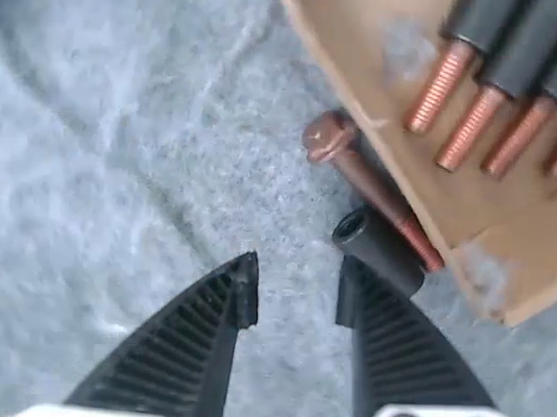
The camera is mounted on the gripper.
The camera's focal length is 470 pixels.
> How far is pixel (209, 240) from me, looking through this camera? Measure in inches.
7.0 inches
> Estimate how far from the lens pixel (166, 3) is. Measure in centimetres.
15.6 centimetres
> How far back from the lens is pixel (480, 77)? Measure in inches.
6.3 inches
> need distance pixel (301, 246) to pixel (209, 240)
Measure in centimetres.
3.5 centimetres
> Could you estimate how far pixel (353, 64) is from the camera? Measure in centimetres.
16.4 centimetres
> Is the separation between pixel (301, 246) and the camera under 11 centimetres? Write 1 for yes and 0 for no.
0
